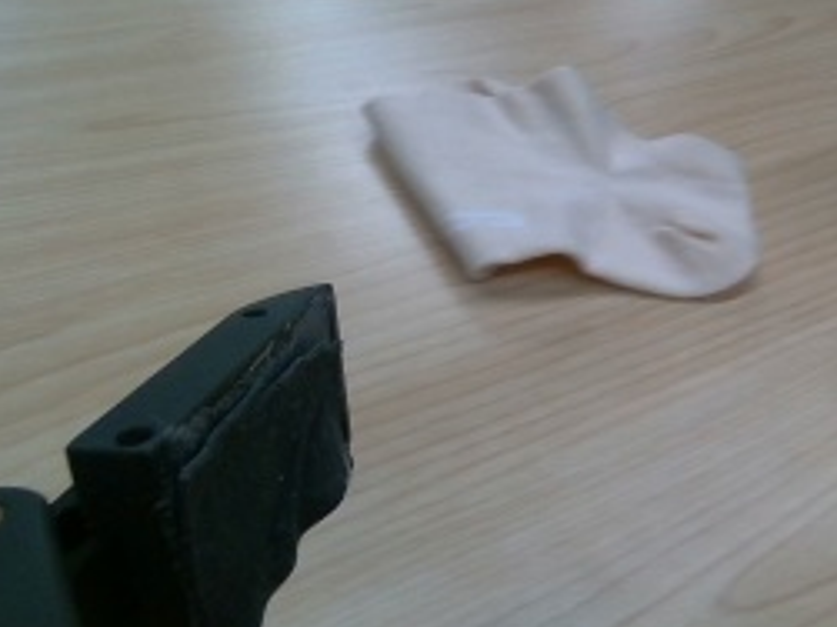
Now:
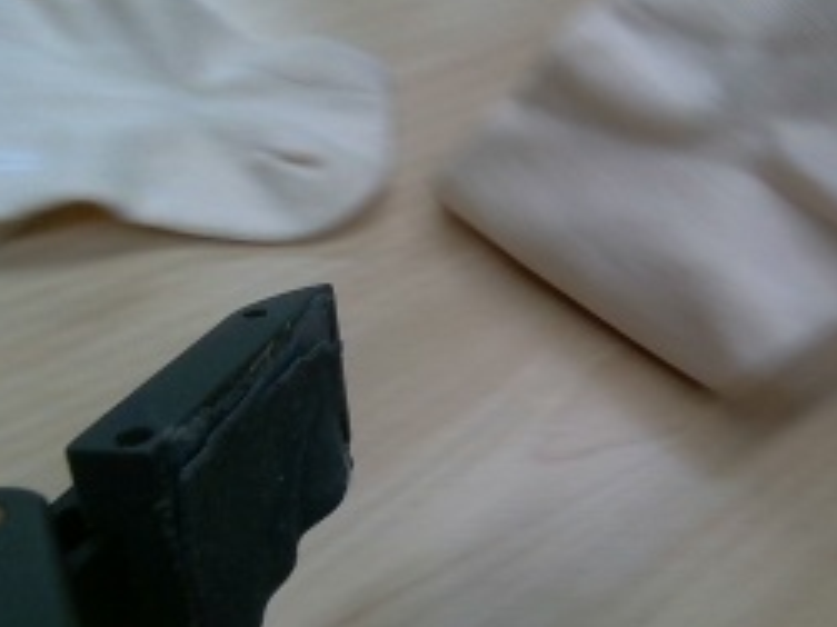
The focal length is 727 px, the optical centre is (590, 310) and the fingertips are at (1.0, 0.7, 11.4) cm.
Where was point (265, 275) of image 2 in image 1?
[678, 322]
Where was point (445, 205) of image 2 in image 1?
[808, 278]
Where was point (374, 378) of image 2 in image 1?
[775, 415]
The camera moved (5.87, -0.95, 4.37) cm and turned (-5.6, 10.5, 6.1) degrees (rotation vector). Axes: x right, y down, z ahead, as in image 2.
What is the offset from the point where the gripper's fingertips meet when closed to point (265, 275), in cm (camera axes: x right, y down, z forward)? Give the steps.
Match in image 1: (678, 322)
Lens distortion: small
Without the rotation = (678, 322) rotated by (5.6, -10.5, -6.1) degrees = (541, 249)
Disparity in x = 541 - 265 = 276 px
Pixels from centre = 541 - 590 = -49 px
Depth = (focal length * move right - pixels from centre * move ahead) / disparity = (727 * 5.87 - (-49) * 4.37) / 276 = (4267.49 - (-214.13)) / 276 = 4481.62 / 276 = 16.2 cm
Right of the camera = (x - centre x) * depth / focal length = (265 - 590) * 16.2 / 727 = -7.2 cm
Down from the camera = (y - centre y) * depth / focal length = (275 - 310) * 16.2 / 727 = -0.8 cm
From the fingertips = (right, down, depth) - fingertips = (-7.2, -0.8, 16.2) - (1.0, 0.7, 11.4) = (-8.2, -1.5, 4.8) cm
If I closed now, would that point be between the fingertips? no
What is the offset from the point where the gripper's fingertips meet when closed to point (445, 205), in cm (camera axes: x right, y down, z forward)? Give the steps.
Match in image 1: (808, 278)
Lens distortion: small
Without the rotation = (808, 278) rotated by (5.6, -10.5, -6.1) degrees = (662, 193)
Disparity in x = 662 - 445 = 217 px
Pixels from centre = 662 - 590 = 72 px
Depth = (focal length * move right - pixels from centre * move ahead) / disparity = (727 * 5.87 - 72 * 4.37) / 217 = (4267.49 - 314.64) / 217 = 3952.85 / 217 = 18.2 cm
Right of the camera = (x - centre x) * depth / focal length = (445 - 590) * 18.2 / 727 = -3.6 cm
Down from the camera = (y - centre y) * depth / focal length = (205 - 310) * 18.2 / 727 = -2.6 cm
From the fingertips = (right, down, depth) - fingertips = (-3.6, -2.6, 18.2) - (1.0, 0.7, 11.4) = (-4.6, -3.3, 6.8) cm
If I closed now, would that point be between the fingertips? no
